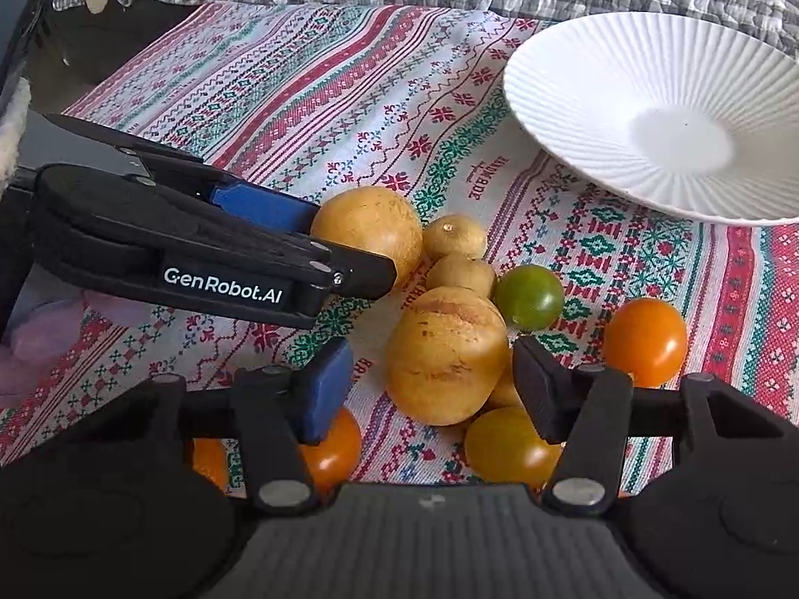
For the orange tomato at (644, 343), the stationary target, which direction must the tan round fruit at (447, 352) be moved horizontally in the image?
right

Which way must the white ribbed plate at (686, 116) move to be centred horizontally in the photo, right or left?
left

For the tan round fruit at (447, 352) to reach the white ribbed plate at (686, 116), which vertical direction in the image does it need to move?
up

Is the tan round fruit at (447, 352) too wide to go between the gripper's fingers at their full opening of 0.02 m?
yep

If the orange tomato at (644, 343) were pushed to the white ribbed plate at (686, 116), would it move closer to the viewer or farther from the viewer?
farther

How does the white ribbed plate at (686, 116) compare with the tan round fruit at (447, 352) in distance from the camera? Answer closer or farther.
farther

